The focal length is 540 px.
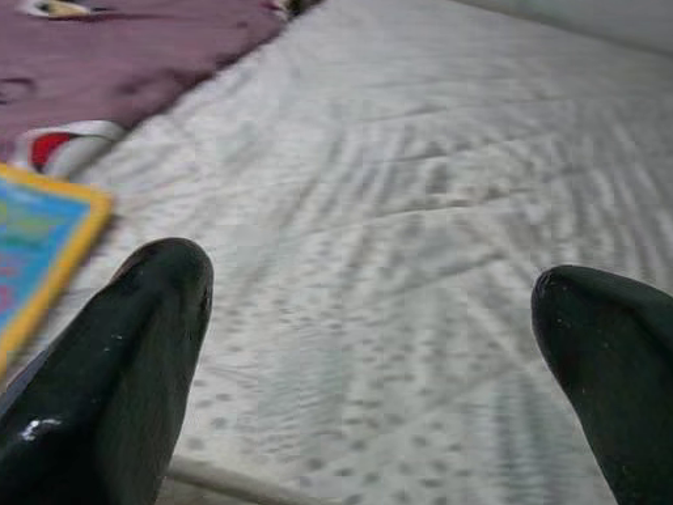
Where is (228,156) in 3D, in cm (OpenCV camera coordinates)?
(-11.1, -9.9, 54.8)

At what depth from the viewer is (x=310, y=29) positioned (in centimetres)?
90.8

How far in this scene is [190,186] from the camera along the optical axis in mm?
495

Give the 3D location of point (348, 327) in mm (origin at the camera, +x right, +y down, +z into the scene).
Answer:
(9, 55, 388)

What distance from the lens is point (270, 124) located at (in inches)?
24.23

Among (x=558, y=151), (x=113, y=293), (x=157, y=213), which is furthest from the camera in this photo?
(x=558, y=151)

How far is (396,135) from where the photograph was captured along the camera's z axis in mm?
648

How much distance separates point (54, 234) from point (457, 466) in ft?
1.05

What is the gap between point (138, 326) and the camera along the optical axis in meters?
0.07

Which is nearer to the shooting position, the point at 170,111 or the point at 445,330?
the point at 445,330

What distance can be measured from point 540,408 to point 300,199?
0.905 ft

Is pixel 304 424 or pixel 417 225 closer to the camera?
pixel 304 424

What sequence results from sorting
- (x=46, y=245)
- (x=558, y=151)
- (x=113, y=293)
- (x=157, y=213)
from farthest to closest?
1. (x=558, y=151)
2. (x=157, y=213)
3. (x=46, y=245)
4. (x=113, y=293)

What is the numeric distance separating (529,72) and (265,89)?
511 mm

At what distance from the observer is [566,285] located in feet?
0.30

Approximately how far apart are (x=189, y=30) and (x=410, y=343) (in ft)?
1.94

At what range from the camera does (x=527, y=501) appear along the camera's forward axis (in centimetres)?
30.5

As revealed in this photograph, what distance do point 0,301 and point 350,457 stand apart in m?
0.24

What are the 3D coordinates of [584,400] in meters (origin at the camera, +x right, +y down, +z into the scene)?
(0.040, 0.024, 0.086)

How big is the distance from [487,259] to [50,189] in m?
0.37

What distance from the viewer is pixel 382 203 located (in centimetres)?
52.5

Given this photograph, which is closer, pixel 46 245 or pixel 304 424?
pixel 304 424

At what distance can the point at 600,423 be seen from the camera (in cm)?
8.1
